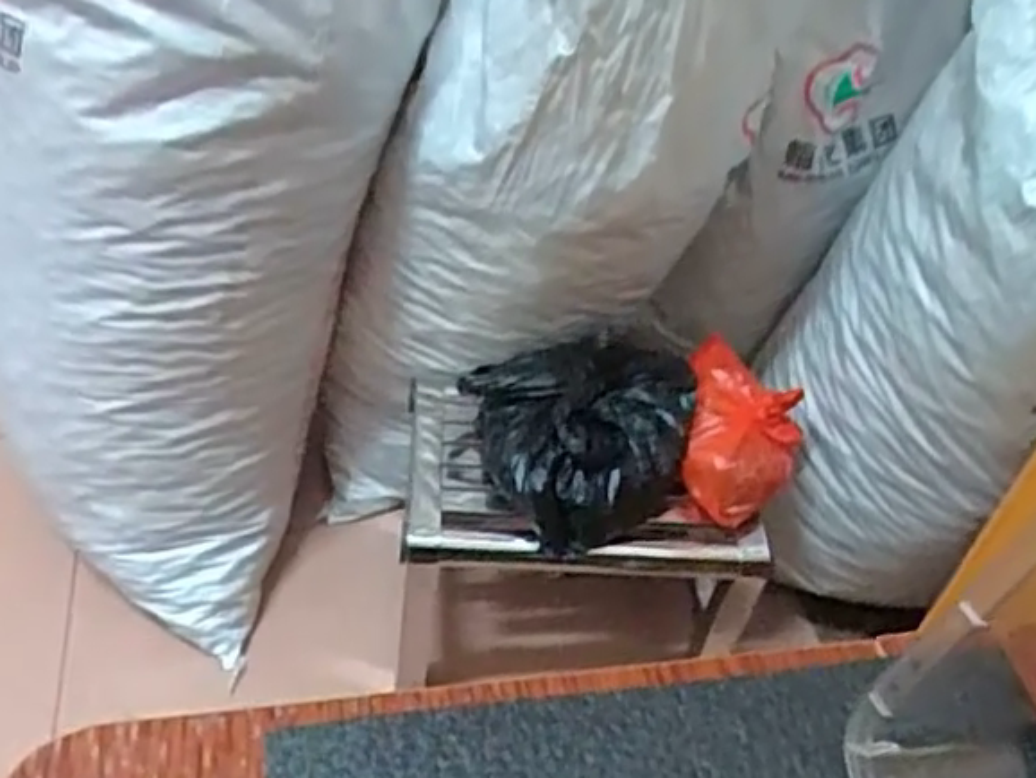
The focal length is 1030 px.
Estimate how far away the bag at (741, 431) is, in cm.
85.8
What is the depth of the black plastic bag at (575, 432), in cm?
82.9
